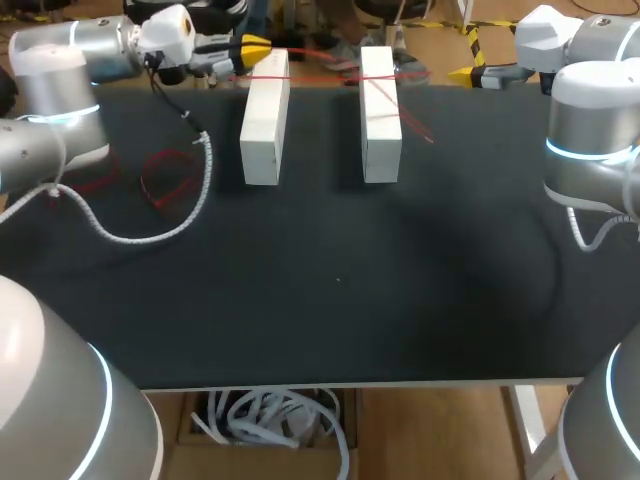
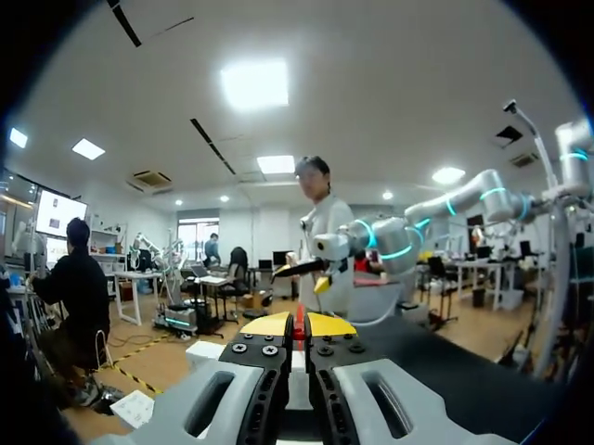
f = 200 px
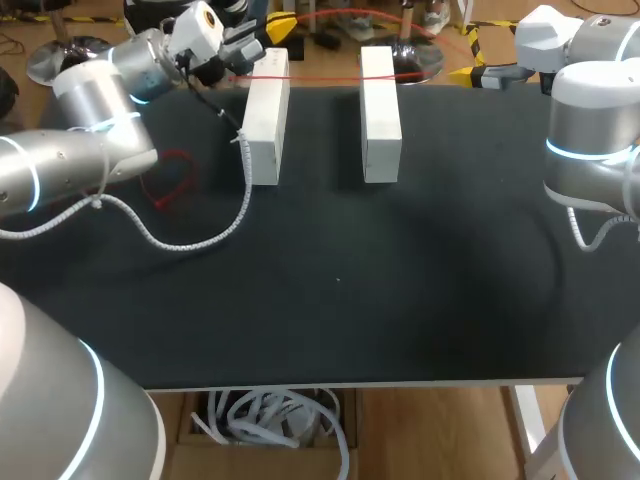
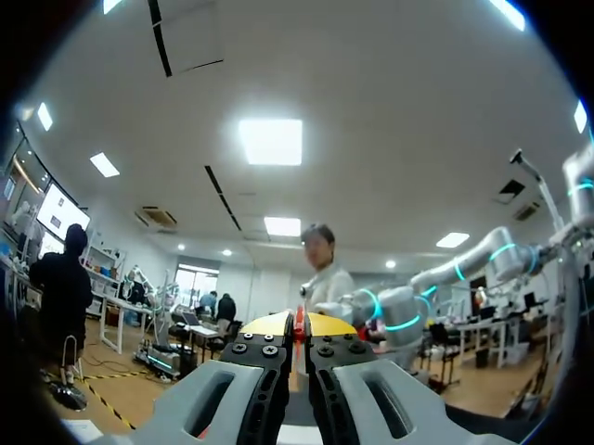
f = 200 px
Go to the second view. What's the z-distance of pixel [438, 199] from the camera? 0.69 m
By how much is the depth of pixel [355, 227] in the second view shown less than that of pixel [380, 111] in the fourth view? 0.85 m
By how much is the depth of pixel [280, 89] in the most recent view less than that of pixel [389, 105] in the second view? 0.44 m
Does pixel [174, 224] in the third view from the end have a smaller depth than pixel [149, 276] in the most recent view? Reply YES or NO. NO
